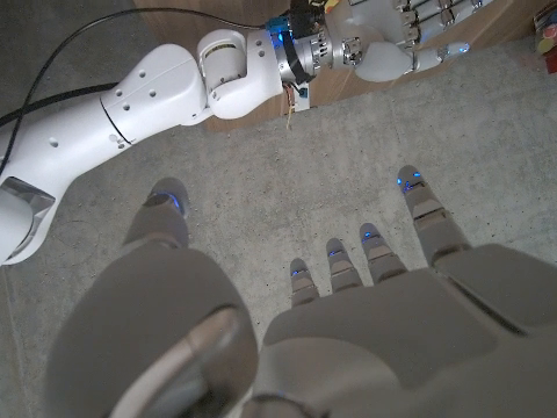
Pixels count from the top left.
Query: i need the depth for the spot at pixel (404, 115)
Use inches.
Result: About 31.5 inches from the camera.
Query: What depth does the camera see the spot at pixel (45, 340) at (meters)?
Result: About 0.692 meters.
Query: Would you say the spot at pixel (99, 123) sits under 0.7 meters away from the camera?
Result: Yes.
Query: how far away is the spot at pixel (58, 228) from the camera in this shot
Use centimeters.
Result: It's about 72.9 centimeters away.
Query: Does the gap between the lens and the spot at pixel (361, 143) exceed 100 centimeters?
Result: No.
